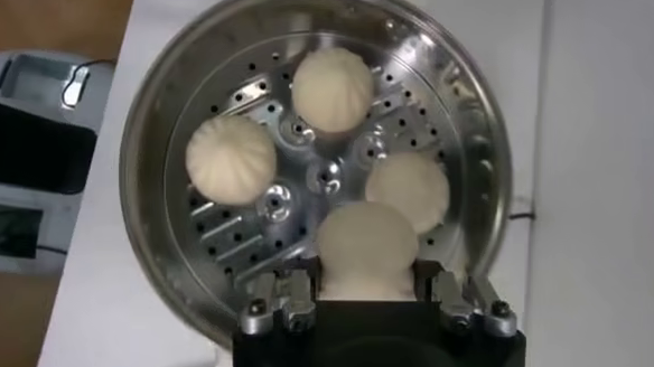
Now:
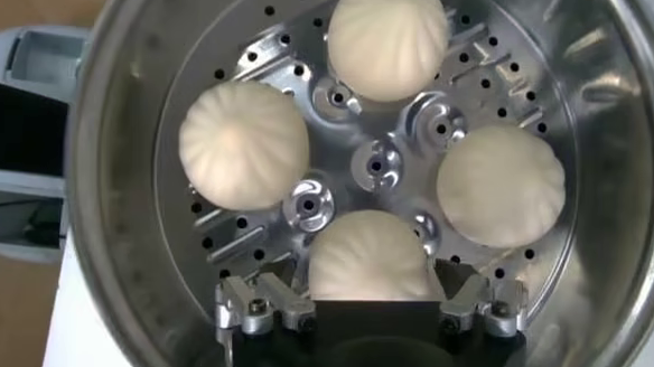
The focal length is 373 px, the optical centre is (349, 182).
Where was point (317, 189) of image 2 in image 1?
[280, 191]
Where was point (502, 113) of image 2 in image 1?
[413, 143]
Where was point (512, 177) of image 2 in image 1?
[412, 185]
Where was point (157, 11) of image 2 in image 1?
[178, 69]
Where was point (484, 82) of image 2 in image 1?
[401, 121]
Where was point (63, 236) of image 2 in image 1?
[42, 245]
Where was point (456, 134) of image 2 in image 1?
[380, 156]
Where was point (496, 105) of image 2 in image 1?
[409, 137]
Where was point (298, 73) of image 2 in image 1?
[270, 110]
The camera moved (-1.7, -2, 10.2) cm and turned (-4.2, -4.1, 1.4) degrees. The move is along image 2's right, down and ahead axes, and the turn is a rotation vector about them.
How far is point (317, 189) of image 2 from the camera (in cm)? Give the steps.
In image 1: (280, 191)
Lens distortion: small
Without the rotation = (280, 191) rotated by (4.2, 4.1, -1.4) degrees = (307, 165)
Disparity in y = 165 - 189 = -24 px
Pixels from centre = 165 - 182 = -17 px
Depth = (focal length * move down - pixels from centre * move ahead) / disparity = (373 * (-2) - (-17) * 10.2) / (-24) = (-746 - (-173.4)) / (-24) = -572.6 / (-24) = 23.9 cm
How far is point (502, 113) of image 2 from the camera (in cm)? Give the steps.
In image 1: (413, 143)
Lens distortion: small
Without the rotation = (413, 143) rotated by (4.2, 4.1, -1.4) degrees = (440, 112)
Disparity in x = 440 - 502 = -62 px
Pixels from centre = 440 - 349 = 91 px
Depth = (focal length * move right - pixels from centre * move ahead) / disparity = (373 * (-1.7) - 91 * 10.2) / (-62) = (-634.1 - 928.2) / (-62) = -1562.3 / (-62) = 25.2 cm
